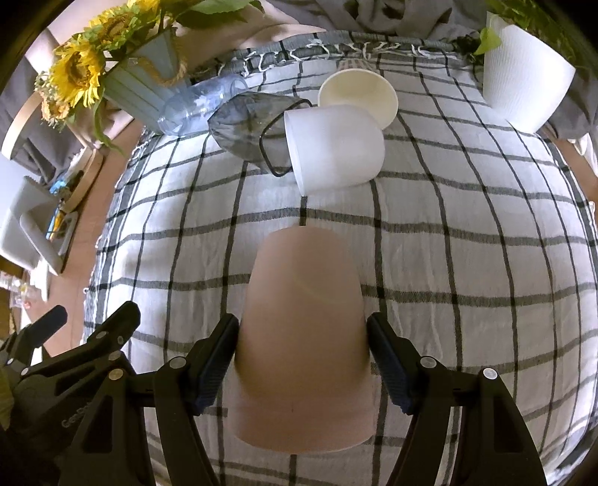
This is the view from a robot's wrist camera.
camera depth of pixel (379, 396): 12.7 cm
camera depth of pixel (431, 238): 15.6 cm
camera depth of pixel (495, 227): 14.6 cm
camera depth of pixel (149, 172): 26.4 cm
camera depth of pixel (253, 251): 18.2 cm
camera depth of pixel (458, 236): 15.2 cm
